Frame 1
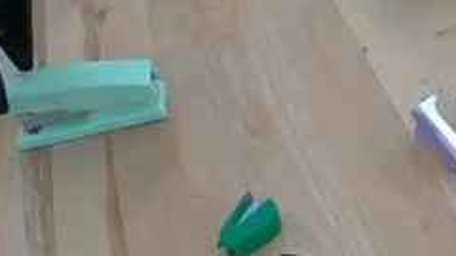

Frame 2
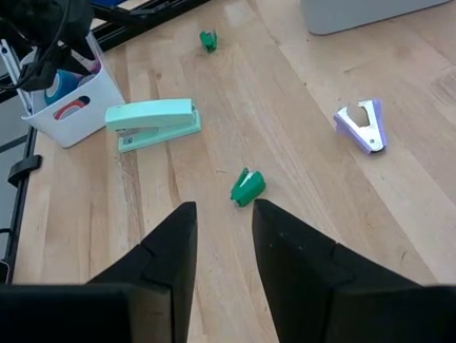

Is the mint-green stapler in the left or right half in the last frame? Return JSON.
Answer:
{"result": "left"}
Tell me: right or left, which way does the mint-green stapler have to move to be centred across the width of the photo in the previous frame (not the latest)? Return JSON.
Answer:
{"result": "right"}
